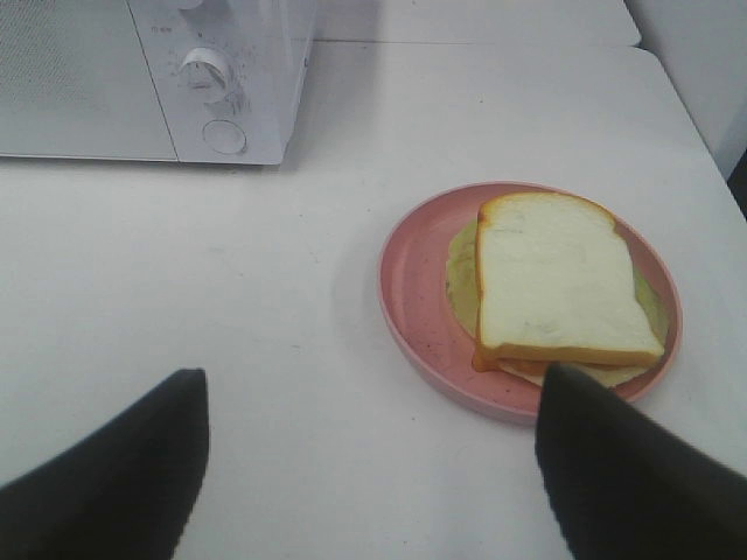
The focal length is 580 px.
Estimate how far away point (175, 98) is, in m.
0.47
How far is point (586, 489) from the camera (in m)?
0.10
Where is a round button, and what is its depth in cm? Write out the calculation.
Position in the image: (224, 137)
Edges: (203, 137), (245, 137)
Span in pixels = 245 - 203 = 42 px
Real span ≈ 3.6 cm
Distance from the camera = focal length × real span / span in pixels = 580 × 3.6 / 42 = 49.7 cm
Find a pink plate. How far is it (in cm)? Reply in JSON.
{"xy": [428, 335], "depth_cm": 41.5}
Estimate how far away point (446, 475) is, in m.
0.35
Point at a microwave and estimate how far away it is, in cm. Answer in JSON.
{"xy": [161, 81], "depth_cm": 45.9}
